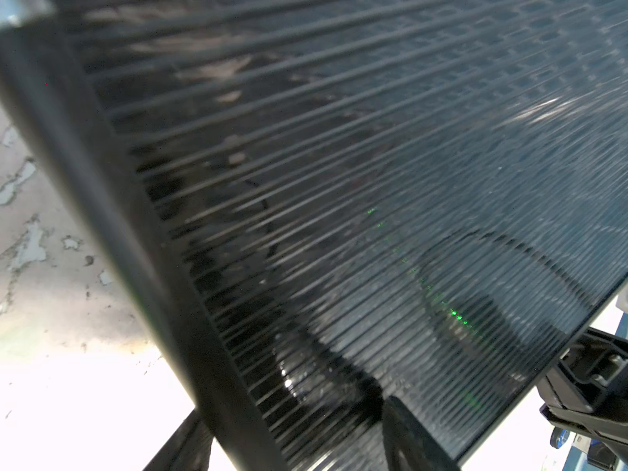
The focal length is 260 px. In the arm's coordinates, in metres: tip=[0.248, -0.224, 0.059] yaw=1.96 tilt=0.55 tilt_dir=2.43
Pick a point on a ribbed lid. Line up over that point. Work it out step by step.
Ribbed lid: at (378, 183)
Where the gripper would land: (301, 391)
Offset right in the image ≈ 0.020 m
Offset up in the image ≈ 0.069 m
Image right, in the arm's axes = (cos(yaw), sin(yaw)) = (cos(1.96), sin(1.96)) = (-0.379, 0.925)
Image up, in the arm's axes = (-sin(yaw), cos(yaw)) = (-0.925, -0.379)
Move = offset right × image right + offset up × image up = 0.020 × (-0.379, 0.925) + 0.069 × (-0.925, -0.379) = (-0.071, -0.008) m
New position = tip + move = (0.248, -0.224) + (-0.071, -0.008) = (0.177, -0.232) m
Length of the move = √((-0.071)² + (-0.008)²) = 0.071 m
Lined up to begin with (within 0.02 m)? 0.071 ≥ 0.02, so no
